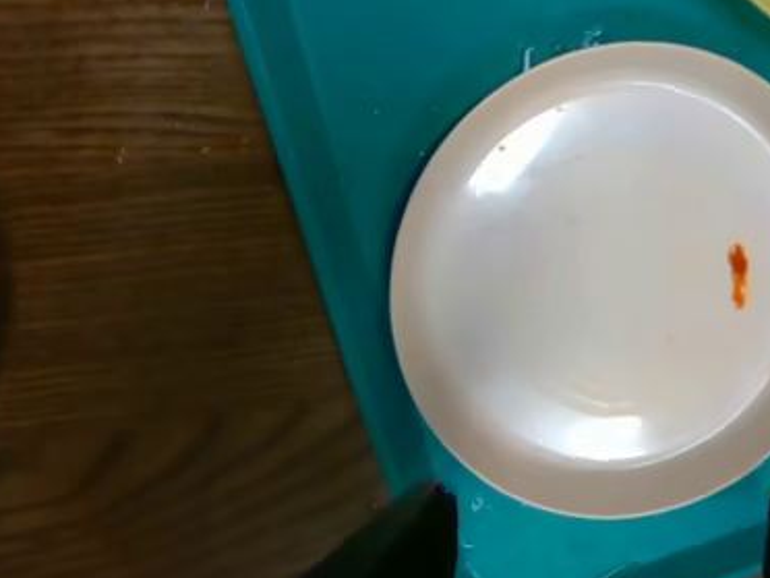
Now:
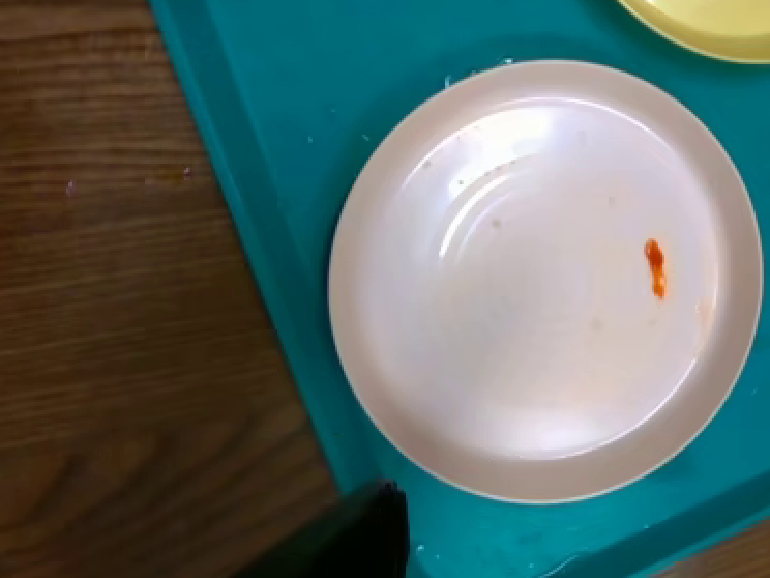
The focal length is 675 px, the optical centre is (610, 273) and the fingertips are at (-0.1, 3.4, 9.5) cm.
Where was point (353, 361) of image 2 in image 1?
[411, 359]
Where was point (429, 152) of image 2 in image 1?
[506, 136]
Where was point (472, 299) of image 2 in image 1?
[540, 297]
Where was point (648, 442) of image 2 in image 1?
[713, 458]
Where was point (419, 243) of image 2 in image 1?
[488, 234]
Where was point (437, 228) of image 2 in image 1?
[509, 220]
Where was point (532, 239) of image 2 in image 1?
[609, 236]
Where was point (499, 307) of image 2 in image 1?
[567, 307]
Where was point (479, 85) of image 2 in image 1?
[565, 67]
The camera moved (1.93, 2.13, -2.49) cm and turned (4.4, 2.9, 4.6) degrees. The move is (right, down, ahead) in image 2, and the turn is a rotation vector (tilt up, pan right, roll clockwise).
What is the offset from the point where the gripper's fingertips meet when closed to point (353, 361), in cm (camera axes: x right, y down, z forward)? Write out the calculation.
Same point in image 1: (411, 359)
Lens distortion: small
With the camera's turn undone = (411, 359) rotated by (-4.4, -2.9, -4.6) degrees = (380, 432)
Parallax in y = 432 − 361 = 71 px
Pixels from centre = 432 − 273 = 159 px
Depth = (focal length × move down − pixels from centre × move ahead) ÷ parallax = (675 × 2.13 − 159 × (-2.49)) ÷ 71 = (1437.75 − (-395.91)) ÷ 71 = 1833.66 ÷ 71 = 25.8 cm
Right of the camera = (x − centre x) × depth ÷ focal length = (353 − 610) × 25.8 ÷ 675 = -9.8 cm
Down from the camera = (y − centre y) × depth ÷ focal length = (361 − 273) × 25.8 ÷ 675 = 3.4 cm
Offset = (right, down, depth) − fingertips = (-9.8, 3.4, 25.8) − (-0.1, 3.4, 9.5) = (-9.7, 0.0, 16.3) cm
Is that point where the fingertips would close? no
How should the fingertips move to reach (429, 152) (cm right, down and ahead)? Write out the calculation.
Same point in image 1: (506, 136)
Lens distortion: small
With the camera's turn undone = (506, 136) rotated by (-4.4, -2.9, -4.6) degrees = (464, 198)
Parallax in y = 198 − 152 = 46 px
Pixels from centre = 198 − 273 = -75 px
Depth = (focal length × move down − pixels from centre × move ahead) ÷ parallax = (675 × 2.13 − (-75) × (-2.49)) ÷ 46 = (1437.75 − 186.75) ÷ 46 = 1251 ÷ 46 = 27.2 cm
Right of the camera = (x − centre x) × depth ÷ focal length = (429 − 610) × 27.2 ÷ 675 = -7.3 cm
Down from the camera = (y − centre y) × depth ÷ focal length = (152 − 273) × 27.2 ÷ 675 = -4.9 cm
Offset = (right, down, depth) − fingertips = (-7.3, -4.9, 27.2) − (-0.1, 3.4, 9.5) = (-7.2, -8.3, 17.7) cm
Is that point where the fingertips would close? no
